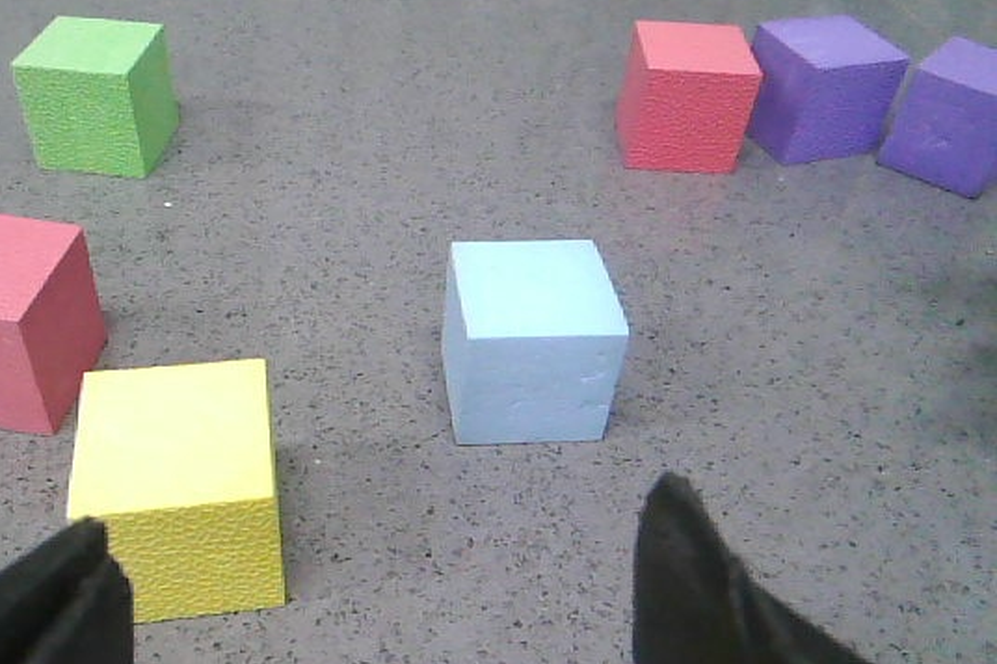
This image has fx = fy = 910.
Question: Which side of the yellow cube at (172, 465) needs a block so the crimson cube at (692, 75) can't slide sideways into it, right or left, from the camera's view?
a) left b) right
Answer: b

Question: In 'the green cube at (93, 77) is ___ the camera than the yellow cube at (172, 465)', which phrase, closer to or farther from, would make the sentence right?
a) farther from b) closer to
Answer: a

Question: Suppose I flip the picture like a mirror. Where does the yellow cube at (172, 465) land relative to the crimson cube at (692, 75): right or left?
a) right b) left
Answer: a

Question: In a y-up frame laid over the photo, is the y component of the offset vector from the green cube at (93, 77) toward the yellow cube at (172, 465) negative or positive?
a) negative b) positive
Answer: a

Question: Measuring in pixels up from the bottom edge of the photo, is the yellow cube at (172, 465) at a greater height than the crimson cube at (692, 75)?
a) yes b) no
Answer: b

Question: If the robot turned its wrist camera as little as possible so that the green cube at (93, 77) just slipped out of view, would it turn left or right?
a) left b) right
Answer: b

